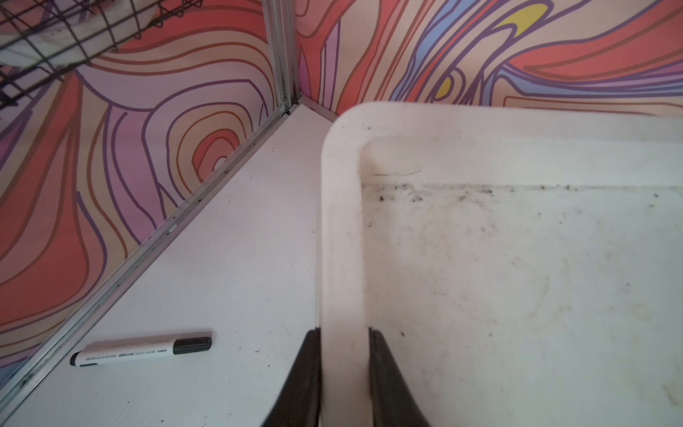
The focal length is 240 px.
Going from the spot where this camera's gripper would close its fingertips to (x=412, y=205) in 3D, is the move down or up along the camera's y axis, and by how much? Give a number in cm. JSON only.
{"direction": "up", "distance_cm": 5.3}

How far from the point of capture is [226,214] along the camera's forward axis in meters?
0.362

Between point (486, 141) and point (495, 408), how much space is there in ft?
0.342

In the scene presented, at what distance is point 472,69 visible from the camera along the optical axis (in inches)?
12.03

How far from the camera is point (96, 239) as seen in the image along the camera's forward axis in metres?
0.312

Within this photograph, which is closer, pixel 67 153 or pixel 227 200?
pixel 67 153

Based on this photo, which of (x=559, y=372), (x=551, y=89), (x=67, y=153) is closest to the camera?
(x=559, y=372)

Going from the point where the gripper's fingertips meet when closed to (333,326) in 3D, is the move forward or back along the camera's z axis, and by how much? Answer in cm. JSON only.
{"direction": "back", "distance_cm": 1.9}

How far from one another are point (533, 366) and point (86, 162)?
0.410 meters

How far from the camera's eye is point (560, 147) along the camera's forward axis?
10.8cm

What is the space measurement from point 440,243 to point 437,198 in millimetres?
22

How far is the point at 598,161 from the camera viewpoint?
0.118 m

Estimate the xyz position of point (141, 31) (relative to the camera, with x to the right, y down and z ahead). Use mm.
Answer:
(-205, -170, 242)

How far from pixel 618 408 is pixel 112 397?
1.405 ft

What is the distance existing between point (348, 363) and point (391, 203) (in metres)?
0.071

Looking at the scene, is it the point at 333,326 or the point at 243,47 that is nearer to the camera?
the point at 333,326

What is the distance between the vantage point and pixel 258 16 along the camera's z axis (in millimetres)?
356

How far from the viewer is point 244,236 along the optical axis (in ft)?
1.158

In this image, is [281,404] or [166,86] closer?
[281,404]

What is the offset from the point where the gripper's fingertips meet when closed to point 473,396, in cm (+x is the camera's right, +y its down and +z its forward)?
(5.4, 2.1, 0.3)

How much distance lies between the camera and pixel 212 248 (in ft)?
1.120

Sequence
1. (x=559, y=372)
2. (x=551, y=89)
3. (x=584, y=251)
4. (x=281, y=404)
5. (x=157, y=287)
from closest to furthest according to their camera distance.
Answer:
(x=281, y=404), (x=559, y=372), (x=584, y=251), (x=551, y=89), (x=157, y=287)

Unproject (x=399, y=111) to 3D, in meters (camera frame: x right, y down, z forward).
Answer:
(0.023, -0.038, 0.099)

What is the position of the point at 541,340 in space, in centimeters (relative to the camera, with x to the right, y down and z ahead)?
(9.0, 5.5, 10.8)

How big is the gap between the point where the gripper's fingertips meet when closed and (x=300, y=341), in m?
0.247

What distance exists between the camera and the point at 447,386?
0.321 ft

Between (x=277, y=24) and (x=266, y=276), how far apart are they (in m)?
0.364
